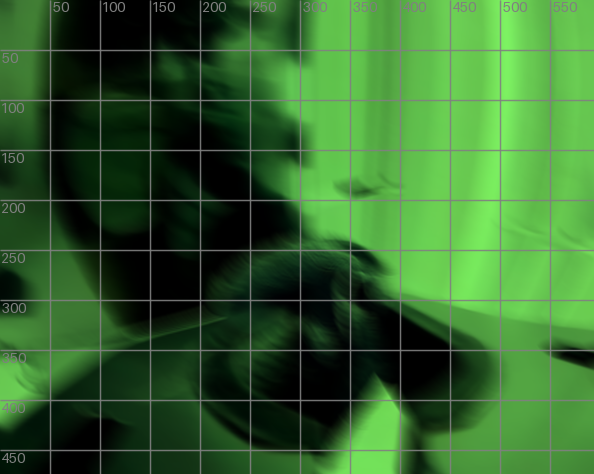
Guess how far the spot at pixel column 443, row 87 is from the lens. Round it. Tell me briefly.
The camera is 43 centimetres from the spot at pixel column 443, row 87.
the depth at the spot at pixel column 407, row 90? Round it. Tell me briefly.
Depth: 53 centimetres.
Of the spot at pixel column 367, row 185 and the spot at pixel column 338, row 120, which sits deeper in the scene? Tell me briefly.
It's the spot at pixel column 367, row 185.
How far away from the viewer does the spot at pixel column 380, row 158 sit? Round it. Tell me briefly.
Roughly 68 centimetres from the viewpoint.
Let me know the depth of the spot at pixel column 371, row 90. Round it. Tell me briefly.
Approximately 57 centimetres.
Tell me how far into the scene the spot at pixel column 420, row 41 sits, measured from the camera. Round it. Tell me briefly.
It's 41 centimetres away.
